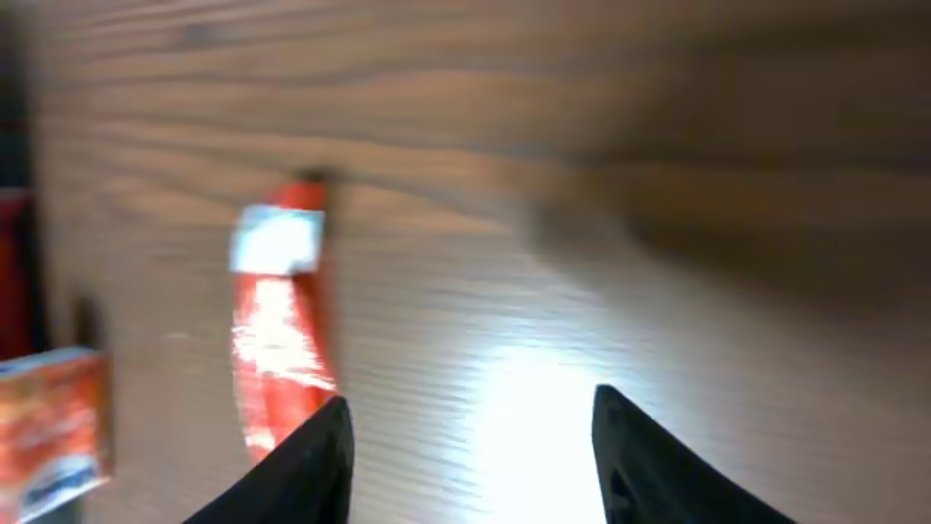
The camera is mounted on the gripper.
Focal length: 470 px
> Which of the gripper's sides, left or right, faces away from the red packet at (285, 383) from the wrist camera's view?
Right.
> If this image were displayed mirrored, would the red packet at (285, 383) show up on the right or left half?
Right.
